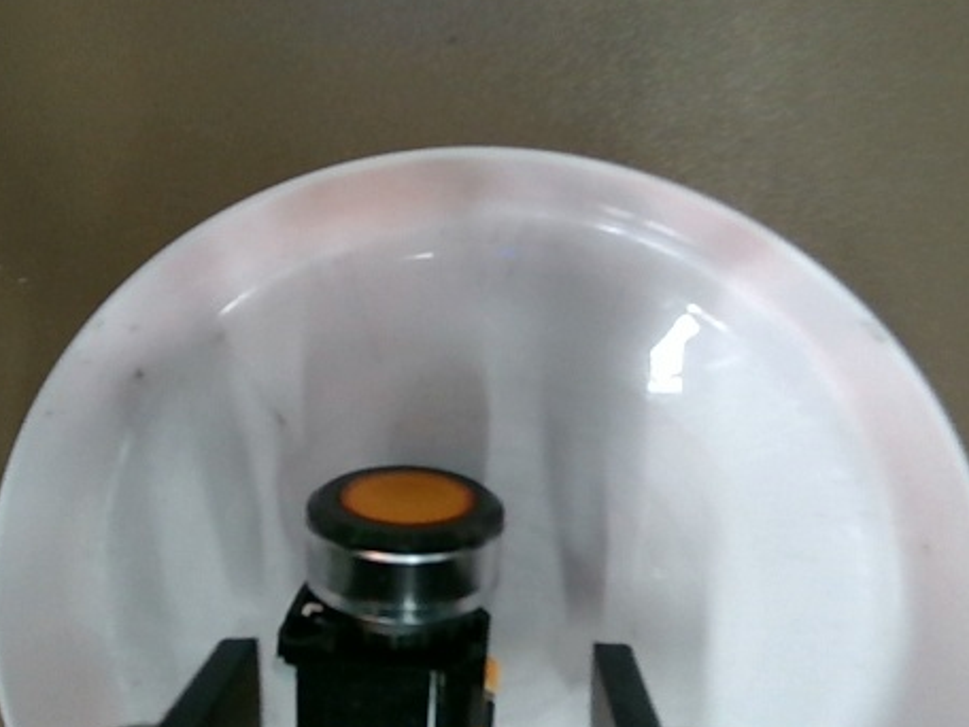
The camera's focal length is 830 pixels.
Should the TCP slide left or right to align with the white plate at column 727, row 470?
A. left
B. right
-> B
